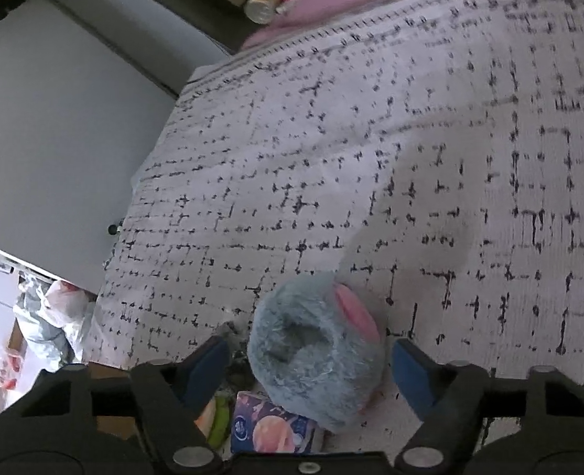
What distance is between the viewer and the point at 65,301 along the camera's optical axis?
1.308 metres

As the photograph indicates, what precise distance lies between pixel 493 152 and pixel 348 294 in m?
0.148

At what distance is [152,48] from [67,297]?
1.014 metres

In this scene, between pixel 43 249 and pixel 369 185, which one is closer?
pixel 369 185

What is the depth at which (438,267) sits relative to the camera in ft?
0.804

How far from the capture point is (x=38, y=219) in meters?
1.212

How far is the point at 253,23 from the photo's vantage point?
69.1 cm

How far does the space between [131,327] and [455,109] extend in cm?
44.1

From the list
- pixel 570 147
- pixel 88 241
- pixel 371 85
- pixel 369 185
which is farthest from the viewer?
pixel 88 241

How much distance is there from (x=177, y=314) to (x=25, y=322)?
4.681 feet

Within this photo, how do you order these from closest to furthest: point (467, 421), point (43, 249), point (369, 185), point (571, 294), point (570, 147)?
point (467, 421) → point (571, 294) → point (570, 147) → point (369, 185) → point (43, 249)

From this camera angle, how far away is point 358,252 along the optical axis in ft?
0.964

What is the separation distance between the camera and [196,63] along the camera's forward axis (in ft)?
4.538

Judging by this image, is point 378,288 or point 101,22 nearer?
point 378,288

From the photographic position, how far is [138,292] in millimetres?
478

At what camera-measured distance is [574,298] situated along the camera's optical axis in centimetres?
18.2

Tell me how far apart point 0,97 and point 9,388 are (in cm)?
177.0

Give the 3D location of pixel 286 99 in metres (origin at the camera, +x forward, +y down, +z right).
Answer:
(0.440, -0.161, -0.007)

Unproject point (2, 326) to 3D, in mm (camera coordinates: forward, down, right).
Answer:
(1972, 551, -1875)

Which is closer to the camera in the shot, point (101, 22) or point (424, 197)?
point (424, 197)

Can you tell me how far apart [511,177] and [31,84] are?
60.09 inches

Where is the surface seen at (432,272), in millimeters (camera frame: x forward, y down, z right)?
(246, 22, 92)

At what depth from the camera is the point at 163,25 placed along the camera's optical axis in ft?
3.967
